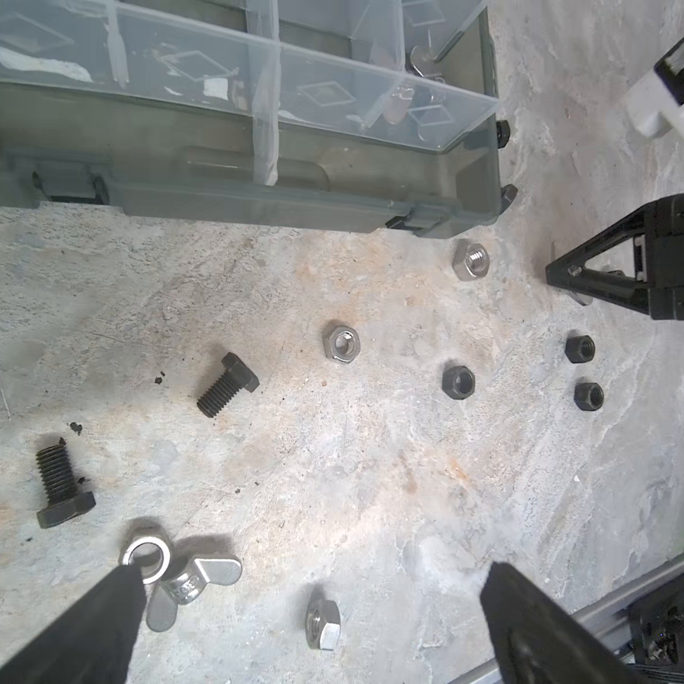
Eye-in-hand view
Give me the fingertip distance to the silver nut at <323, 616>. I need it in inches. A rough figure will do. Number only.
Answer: 6
